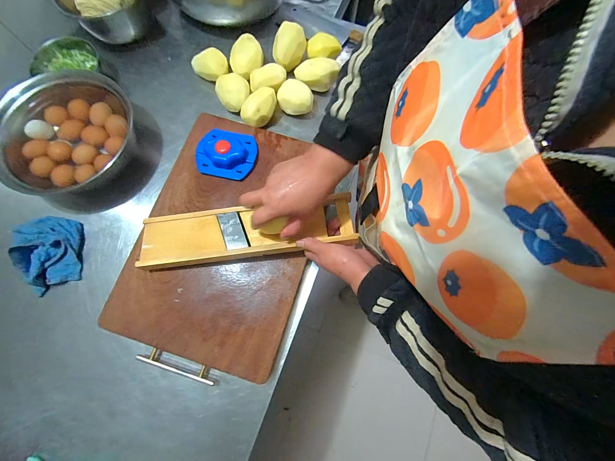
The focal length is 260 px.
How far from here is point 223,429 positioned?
468 mm

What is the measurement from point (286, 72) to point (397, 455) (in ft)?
5.925

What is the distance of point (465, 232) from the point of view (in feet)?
0.588

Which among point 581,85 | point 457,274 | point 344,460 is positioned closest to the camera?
point 581,85

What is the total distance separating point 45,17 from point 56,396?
30.79 inches

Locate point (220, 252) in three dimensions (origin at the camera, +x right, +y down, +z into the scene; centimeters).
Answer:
(-15.3, 3.8, 46.3)

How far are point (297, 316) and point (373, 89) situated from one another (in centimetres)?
40.3

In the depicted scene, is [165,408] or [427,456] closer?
[165,408]

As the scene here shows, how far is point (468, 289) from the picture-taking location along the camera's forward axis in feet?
0.639

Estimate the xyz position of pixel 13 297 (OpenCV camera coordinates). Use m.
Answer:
(-0.572, 0.131, 0.509)

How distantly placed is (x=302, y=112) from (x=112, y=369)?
646mm

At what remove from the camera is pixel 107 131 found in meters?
0.539

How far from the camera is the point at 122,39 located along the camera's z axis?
63.6 centimetres

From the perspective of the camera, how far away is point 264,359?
463 millimetres

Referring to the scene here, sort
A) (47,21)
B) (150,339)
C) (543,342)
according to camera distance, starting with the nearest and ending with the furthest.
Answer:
(543,342)
(150,339)
(47,21)

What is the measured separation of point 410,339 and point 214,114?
2.003ft

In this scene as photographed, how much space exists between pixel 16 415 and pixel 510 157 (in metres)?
0.790

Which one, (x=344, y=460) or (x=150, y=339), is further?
(x=344, y=460)

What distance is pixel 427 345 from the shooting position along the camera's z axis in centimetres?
29.2

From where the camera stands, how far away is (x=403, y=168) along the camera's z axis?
23.1 centimetres

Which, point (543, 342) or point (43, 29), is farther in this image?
point (43, 29)

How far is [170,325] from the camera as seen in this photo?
1.570 ft

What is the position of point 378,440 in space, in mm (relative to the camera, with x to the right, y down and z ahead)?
(386, 1138, 1417)
